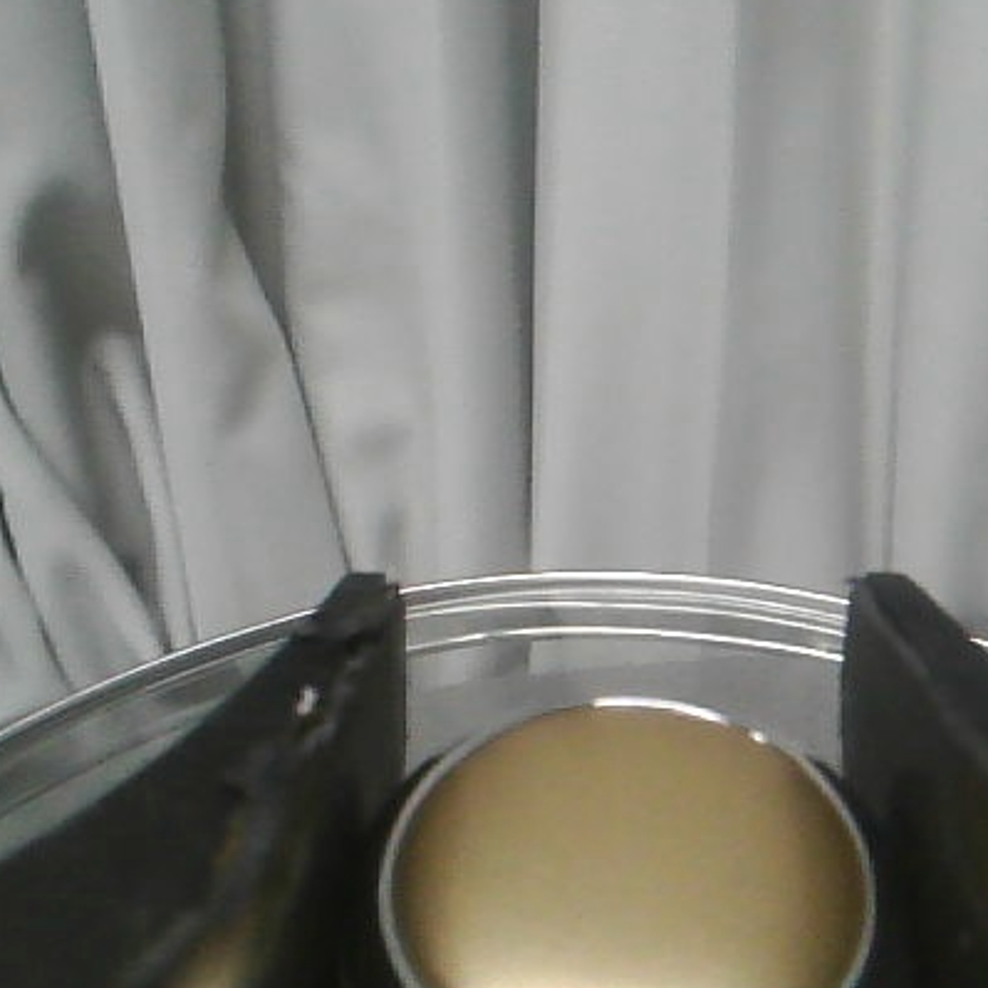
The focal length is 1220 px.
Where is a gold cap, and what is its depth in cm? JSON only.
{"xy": [625, 858], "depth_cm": 7.3}
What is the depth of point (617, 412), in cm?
55.2
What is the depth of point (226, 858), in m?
0.069
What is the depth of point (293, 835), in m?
0.076
